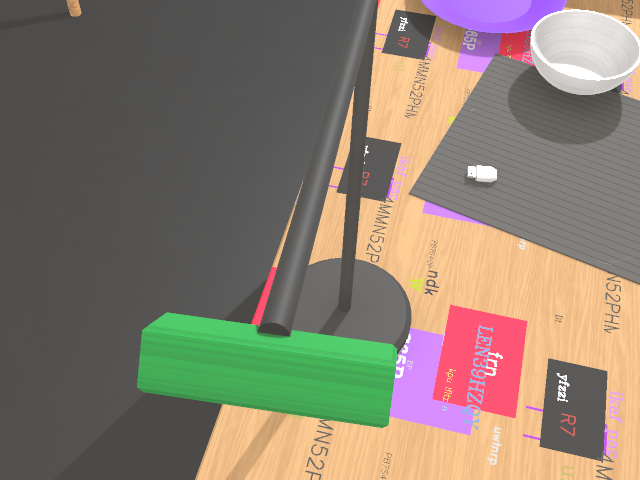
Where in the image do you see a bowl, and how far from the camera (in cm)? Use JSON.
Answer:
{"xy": [584, 51], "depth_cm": 100.9}

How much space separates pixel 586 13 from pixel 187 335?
843 millimetres

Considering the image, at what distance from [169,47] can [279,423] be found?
1510mm

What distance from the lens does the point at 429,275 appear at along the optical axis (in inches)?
32.10

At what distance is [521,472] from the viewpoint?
69.3 centimetres

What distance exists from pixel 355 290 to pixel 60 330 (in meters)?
0.932

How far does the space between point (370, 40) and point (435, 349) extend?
12.05 inches

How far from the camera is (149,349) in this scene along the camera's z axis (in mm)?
296

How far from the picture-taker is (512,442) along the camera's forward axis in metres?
0.709

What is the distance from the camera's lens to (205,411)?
1453mm

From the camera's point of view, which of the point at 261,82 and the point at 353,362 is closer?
the point at 353,362

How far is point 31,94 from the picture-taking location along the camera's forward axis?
76.49 inches

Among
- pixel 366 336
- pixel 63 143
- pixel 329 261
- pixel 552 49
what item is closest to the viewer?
pixel 366 336

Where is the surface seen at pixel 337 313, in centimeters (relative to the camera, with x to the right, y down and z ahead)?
(1.6, 6.7, 76.6)

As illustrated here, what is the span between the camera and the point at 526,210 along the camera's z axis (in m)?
0.866

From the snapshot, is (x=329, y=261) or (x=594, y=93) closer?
(x=329, y=261)

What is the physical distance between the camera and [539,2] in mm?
1071

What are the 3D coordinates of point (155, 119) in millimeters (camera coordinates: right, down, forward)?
(-372, -272, 1895)
